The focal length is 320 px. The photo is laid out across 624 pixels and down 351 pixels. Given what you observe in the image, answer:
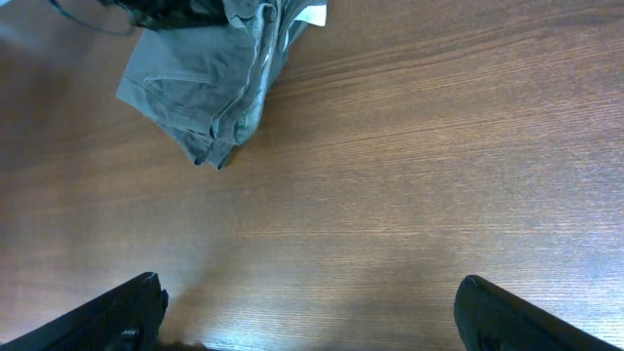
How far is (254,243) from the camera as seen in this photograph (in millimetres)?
404

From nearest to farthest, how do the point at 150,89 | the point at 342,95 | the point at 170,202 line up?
the point at 342,95
the point at 150,89
the point at 170,202

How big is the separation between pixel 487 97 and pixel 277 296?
1.053ft

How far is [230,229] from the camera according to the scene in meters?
0.42

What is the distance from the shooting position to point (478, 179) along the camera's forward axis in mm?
309

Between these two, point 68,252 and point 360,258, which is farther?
point 68,252

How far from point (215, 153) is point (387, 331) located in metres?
0.30

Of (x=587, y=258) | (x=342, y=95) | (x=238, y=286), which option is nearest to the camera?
(x=587, y=258)

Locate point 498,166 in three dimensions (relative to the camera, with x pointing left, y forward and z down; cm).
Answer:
(-18.3, 30.4, -0.8)

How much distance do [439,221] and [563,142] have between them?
13.0cm

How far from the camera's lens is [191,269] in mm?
441

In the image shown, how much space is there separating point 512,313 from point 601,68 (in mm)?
326

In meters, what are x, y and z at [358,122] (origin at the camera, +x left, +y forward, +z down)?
(-0.057, 0.367, -0.060)

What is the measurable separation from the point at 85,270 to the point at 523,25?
27.74 inches

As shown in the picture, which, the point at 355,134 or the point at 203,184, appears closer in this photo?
the point at 355,134

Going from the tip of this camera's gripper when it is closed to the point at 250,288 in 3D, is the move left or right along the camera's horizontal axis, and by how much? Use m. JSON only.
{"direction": "left", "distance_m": 0.074}

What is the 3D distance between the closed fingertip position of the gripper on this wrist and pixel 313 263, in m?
0.28

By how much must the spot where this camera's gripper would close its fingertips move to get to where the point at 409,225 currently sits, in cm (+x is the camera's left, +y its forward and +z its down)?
(-10.6, 23.6, 1.9)

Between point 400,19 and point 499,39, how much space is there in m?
0.11

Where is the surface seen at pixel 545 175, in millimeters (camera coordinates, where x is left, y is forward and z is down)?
(-217, 288, 1)

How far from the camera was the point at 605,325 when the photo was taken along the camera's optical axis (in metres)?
0.26

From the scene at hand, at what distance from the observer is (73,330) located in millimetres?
61

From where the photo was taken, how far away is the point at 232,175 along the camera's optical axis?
0.43 meters

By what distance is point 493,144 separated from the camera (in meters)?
0.31

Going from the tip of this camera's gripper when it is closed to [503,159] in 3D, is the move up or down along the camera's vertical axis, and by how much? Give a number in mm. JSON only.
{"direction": "up", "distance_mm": 49}

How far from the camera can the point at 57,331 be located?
6.0 cm

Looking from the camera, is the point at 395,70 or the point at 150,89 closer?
the point at 395,70
